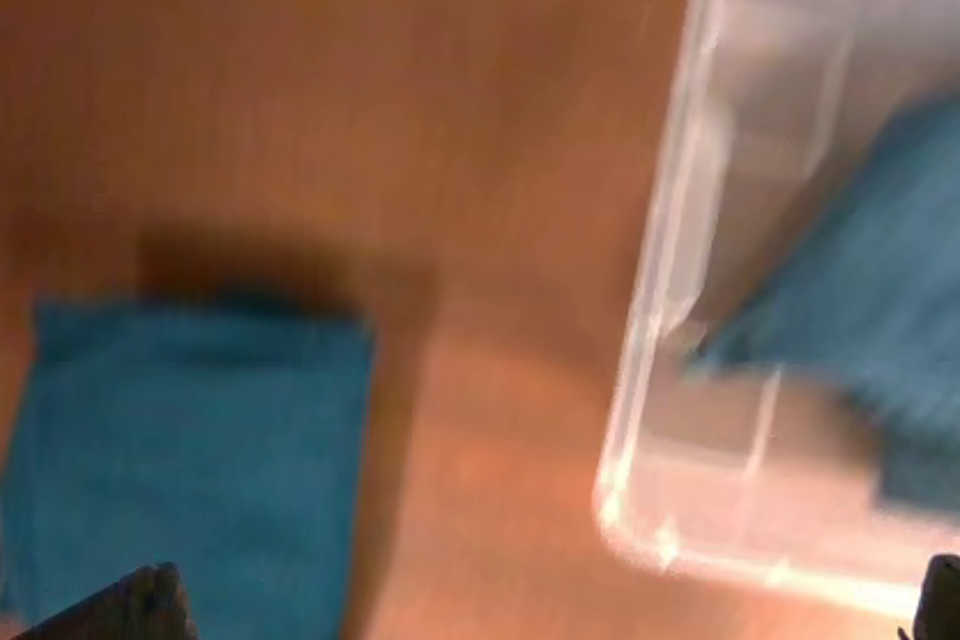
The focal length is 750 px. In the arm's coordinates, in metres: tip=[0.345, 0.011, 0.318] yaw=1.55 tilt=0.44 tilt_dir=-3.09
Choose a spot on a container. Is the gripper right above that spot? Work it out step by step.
Container: pixel (852, 12)
Spot straight below the gripper: (579, 385)
Gap right in the image: about 0.143 m
Gap up in the image: about 0.202 m
Image right, in the arm's axes = (cos(yaw), sin(yaw)) = (cos(1.55), sin(1.55)) = (0.021, 1.000)
Image up, in the arm's axes = (-sin(yaw), cos(yaw)) = (-1.000, 0.021)
Move = gap right * image right + gap up * image up = 0.143 * (0.021, 1.000) + 0.202 * (-1.000, 0.021) = (-0.199, 0.147) m
Goal = tip + move = (0.345, 0.011) + (-0.199, 0.147) = (0.146, 0.158) m
Length of the move = sqrt((-0.199)^2 + 0.147^2) = 0.247 m
Lined up (within 0.02 m)? 0.247 >= 0.02, so no
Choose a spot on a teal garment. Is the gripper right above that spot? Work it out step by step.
Teal garment: pixel (183, 456)
Spot straight below the gripper: (579, 385)
Gap right in the image: about -0.205 m
Gap up in the image: about -0.038 m
Image right, in the arm's axes = (cos(yaw), sin(yaw)) = (cos(1.55), sin(1.55)) = (0.021, 1.000)
Image up, in the arm's axes = (-sin(yaw), cos(yaw)) = (-1.000, 0.021)
Move = gap right * image right + gap up * image up = -0.205 * (0.021, 1.000) + (-0.038) * (-1.000, 0.021) = (0.034, -0.206) m
Goal = tip + move = (0.345, 0.011) + (0.034, -0.206) = (0.379, -0.195) m
Length of the move = sqrt(0.034^2 + (-0.206)^2) = 0.209 m
Lined up (within 0.02 m)? 0.209 >= 0.02, so no
